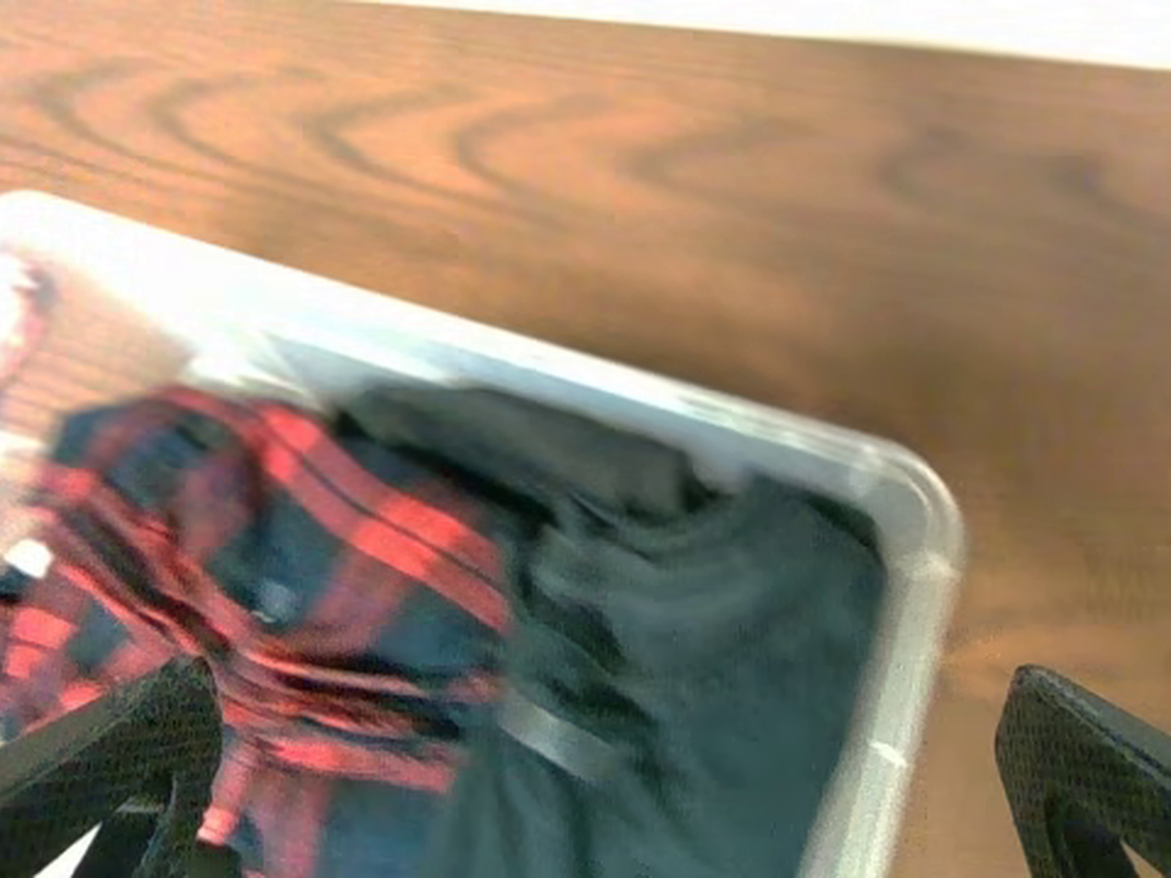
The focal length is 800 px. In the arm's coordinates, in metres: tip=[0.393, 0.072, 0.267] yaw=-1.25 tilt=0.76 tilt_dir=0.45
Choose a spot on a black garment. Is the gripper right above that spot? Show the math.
Black garment: pixel (650, 767)
Where the gripper would land: (671, 711)
Gap right in the image ≈ -0.006 m
Gap up in the image ≈ -0.016 m
Image right, in the arm's axes = (cos(yaw), sin(yaw)) = (cos(-1.25), sin(-1.25)) = (0.315, -0.949)
Image up, in the arm's axes = (-sin(yaw), cos(yaw)) = (0.949, 0.315)
Move = gap right · image right + gap up · image up = -0.006 · (0.315, -0.949) + (-0.016) · (0.949, 0.315) = (-0.017, 0.001) m
Goal = tip + move = (0.393, 0.072) + (-0.017, 0.001) = (0.376, 0.073) m
Distance to move = √((-0.017)² + 0.001²) = 0.017 m
Lined up (within 0.02 m)? 0.017 < 0.02, so yes
